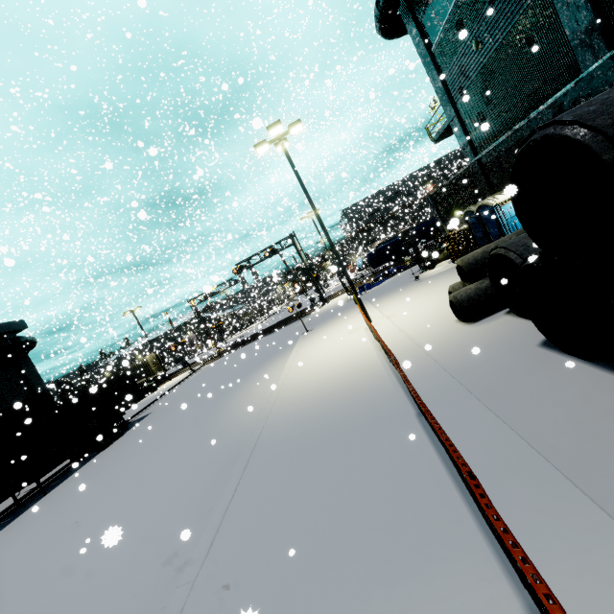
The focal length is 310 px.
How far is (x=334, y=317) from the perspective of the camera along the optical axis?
74.1 feet

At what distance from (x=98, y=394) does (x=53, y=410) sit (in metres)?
3.02

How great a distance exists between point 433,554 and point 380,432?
2598 millimetres

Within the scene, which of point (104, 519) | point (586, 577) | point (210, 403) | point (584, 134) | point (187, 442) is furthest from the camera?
point (210, 403)

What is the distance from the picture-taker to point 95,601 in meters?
5.58

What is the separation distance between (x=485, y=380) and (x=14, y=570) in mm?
13187

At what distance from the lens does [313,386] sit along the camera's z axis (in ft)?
33.3

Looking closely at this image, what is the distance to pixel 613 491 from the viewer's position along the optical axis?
3.08 meters

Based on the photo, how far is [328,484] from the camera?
508cm

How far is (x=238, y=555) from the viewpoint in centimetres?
453

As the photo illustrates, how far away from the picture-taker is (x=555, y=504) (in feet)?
10.1

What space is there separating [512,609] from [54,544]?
11831mm

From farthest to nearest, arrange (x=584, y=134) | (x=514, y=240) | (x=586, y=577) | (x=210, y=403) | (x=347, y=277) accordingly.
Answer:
1. (x=210, y=403)
2. (x=347, y=277)
3. (x=514, y=240)
4. (x=584, y=134)
5. (x=586, y=577)

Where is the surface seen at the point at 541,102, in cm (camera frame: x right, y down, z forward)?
(863, -754, 1130)

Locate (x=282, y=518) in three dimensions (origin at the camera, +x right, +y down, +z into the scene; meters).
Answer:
(-0.38, 3.32, 4.82)

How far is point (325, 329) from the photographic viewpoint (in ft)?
63.4

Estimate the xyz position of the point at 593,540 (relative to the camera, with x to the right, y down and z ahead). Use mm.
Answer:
(2489, 2030, 2668)

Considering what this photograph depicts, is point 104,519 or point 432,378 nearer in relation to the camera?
point 432,378

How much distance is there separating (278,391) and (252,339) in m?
27.1

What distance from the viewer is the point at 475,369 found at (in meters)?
6.55

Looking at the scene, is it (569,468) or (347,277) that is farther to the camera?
(347,277)

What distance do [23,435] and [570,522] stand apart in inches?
824

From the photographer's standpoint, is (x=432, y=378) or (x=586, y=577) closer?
(x=586, y=577)
